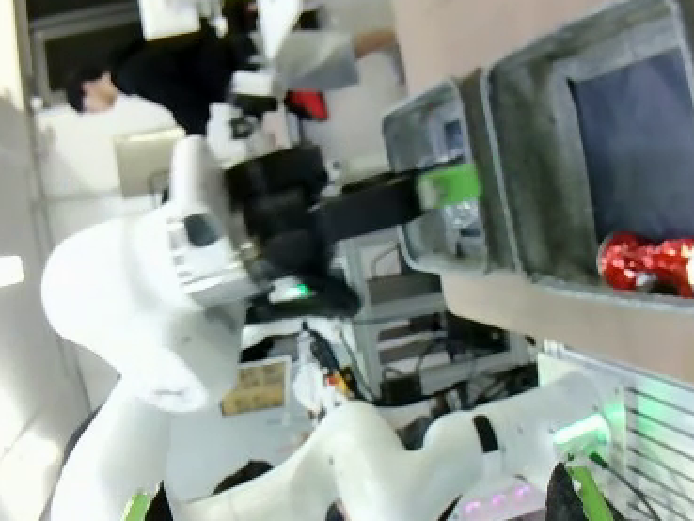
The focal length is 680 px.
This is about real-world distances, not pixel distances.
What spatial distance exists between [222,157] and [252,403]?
2974 millimetres

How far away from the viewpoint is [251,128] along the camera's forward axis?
0.482m

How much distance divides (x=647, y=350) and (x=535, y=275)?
0.428 ft

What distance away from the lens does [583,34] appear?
0.530 meters

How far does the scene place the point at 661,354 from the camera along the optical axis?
1.893 ft

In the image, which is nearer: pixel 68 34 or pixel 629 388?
pixel 629 388

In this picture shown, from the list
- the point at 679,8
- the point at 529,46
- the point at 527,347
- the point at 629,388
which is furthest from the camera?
the point at 527,347

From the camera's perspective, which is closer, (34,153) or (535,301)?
(535,301)

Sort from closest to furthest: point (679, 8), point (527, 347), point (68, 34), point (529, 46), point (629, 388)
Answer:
point (679, 8), point (529, 46), point (629, 388), point (527, 347), point (68, 34)

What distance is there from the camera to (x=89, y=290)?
49.1 cm

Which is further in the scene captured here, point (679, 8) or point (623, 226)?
point (623, 226)

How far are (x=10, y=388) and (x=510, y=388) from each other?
305.4cm

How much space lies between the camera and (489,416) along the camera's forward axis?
0.930m

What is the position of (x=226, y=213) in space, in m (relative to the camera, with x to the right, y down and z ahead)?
(-0.081, -0.032, 0.459)

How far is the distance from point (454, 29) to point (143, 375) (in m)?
0.600

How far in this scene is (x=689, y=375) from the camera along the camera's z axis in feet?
1.764

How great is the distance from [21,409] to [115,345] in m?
4.078

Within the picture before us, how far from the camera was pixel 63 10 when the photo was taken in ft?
18.014

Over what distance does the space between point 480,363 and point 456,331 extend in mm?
170

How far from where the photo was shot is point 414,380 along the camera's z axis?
8.516 feet

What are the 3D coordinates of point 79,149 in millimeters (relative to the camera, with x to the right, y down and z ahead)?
(-2479, -1063, 6052)

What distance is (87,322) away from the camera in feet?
1.650

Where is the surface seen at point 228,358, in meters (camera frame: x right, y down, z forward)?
(-0.099, 0.081, 0.566)
